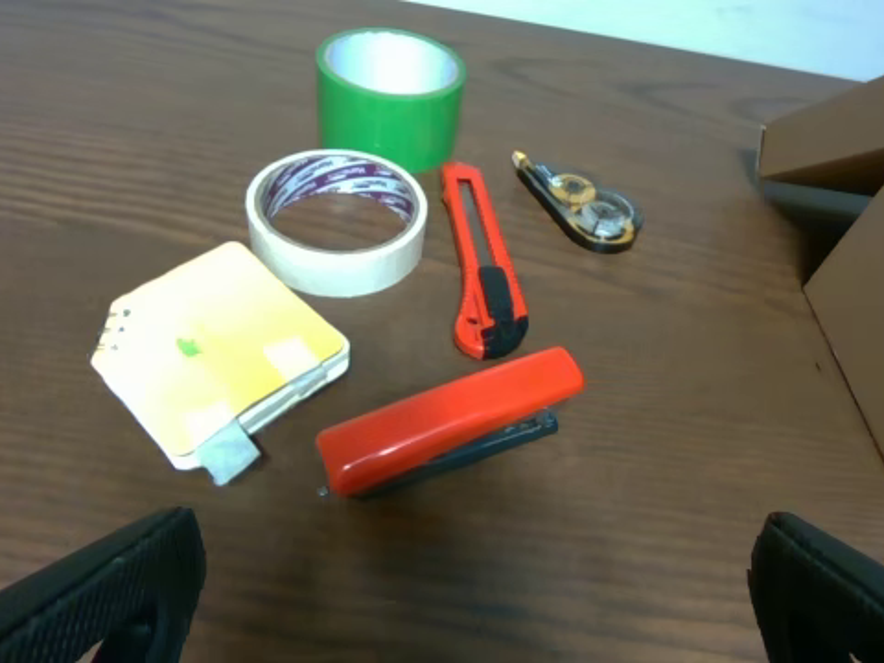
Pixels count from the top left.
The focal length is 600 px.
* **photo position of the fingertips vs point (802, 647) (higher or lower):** higher
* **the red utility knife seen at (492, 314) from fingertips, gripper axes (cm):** right by 0.9, down by 4.6, forward by 18.8
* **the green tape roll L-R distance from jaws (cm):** left by 5.2
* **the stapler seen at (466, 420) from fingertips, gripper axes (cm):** left by 0.2, down by 6.3, forward by 12.4
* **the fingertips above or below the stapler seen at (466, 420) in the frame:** below
